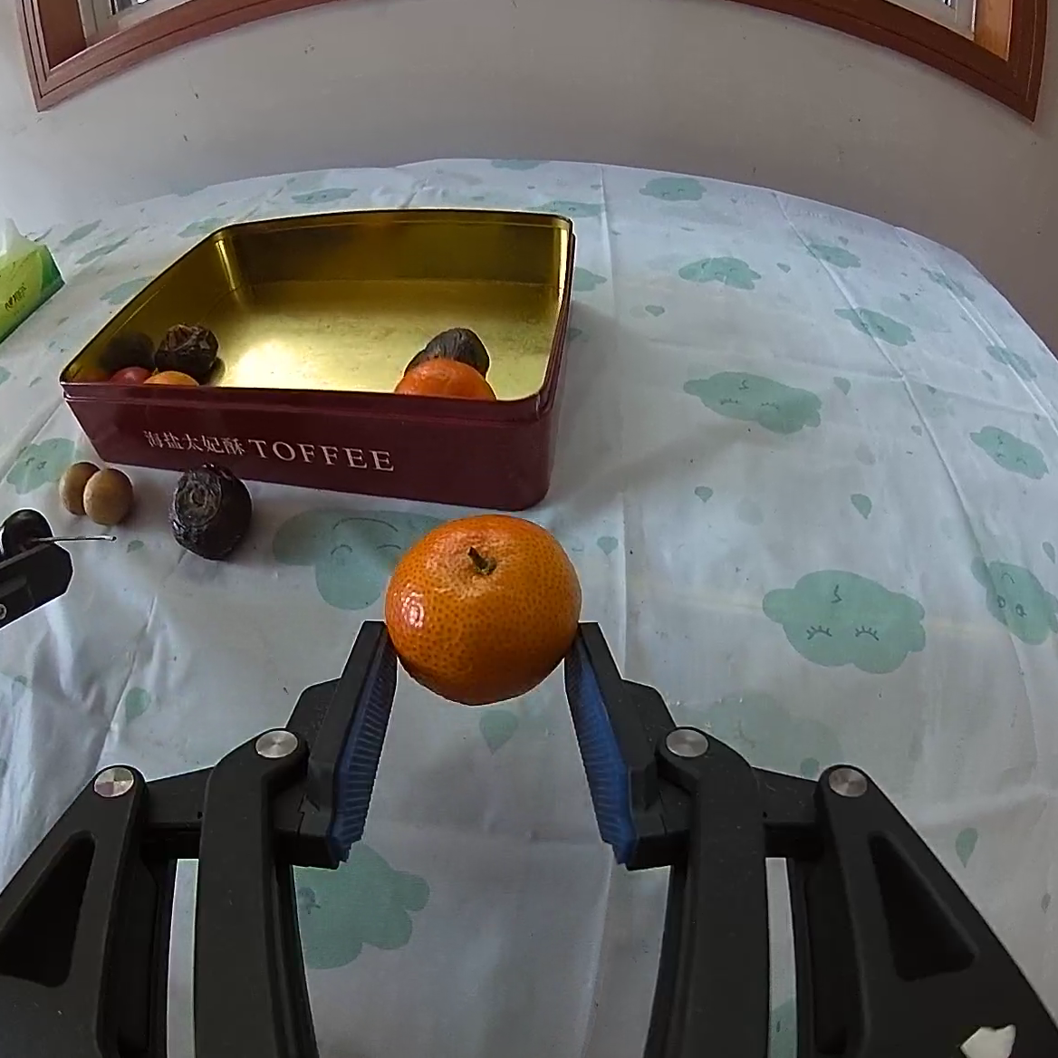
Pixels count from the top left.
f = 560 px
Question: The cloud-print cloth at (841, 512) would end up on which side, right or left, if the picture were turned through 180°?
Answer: Left.

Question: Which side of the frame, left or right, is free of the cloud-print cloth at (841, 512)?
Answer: Left.

